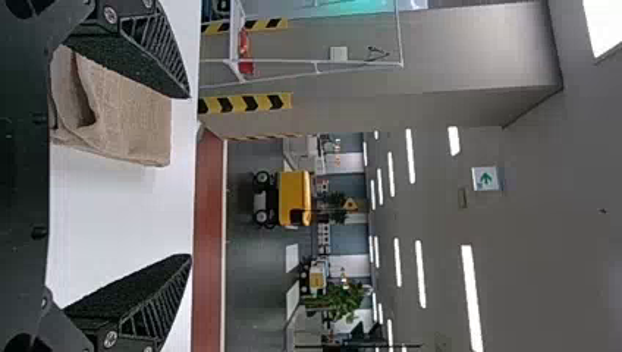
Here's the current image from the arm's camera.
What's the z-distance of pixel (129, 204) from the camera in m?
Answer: Around 0.46 metres.
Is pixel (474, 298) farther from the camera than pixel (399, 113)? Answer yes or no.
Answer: Yes.
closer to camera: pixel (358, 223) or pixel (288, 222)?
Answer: Pixel (288, 222).
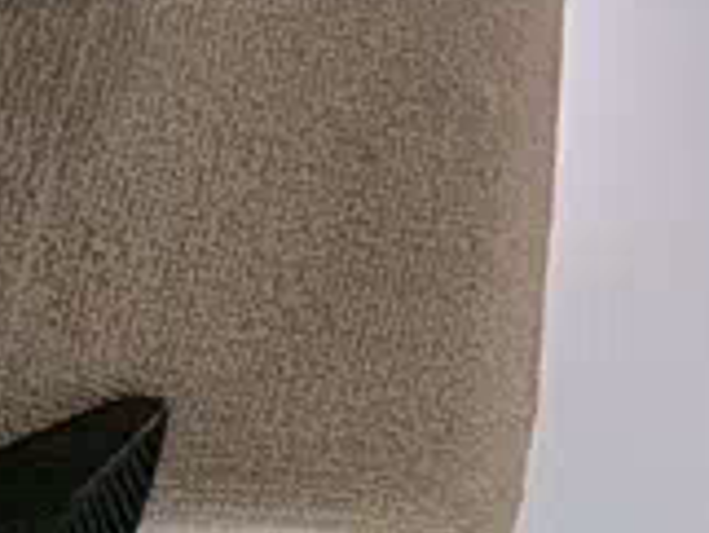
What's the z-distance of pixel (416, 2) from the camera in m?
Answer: Around 0.23 metres.
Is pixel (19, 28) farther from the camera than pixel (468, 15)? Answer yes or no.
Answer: No.
